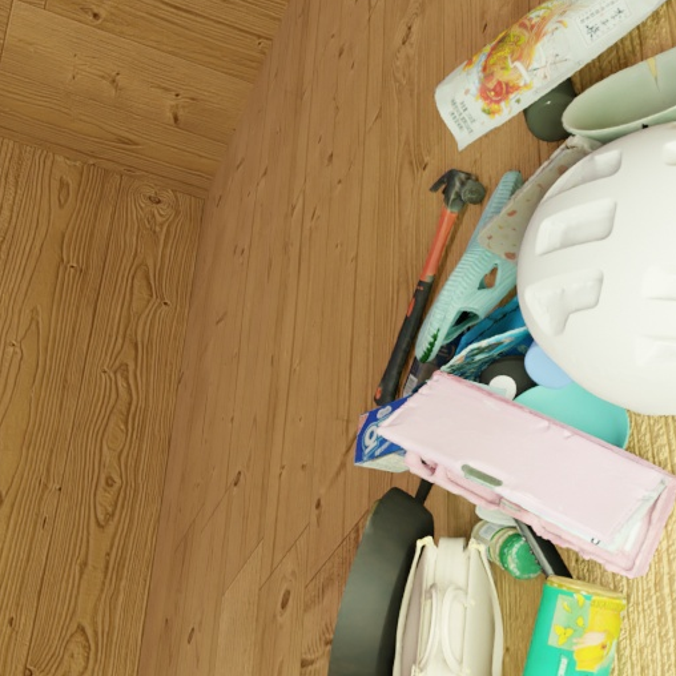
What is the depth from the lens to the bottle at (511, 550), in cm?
115.7
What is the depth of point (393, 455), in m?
1.134
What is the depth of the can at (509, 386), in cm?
114.3
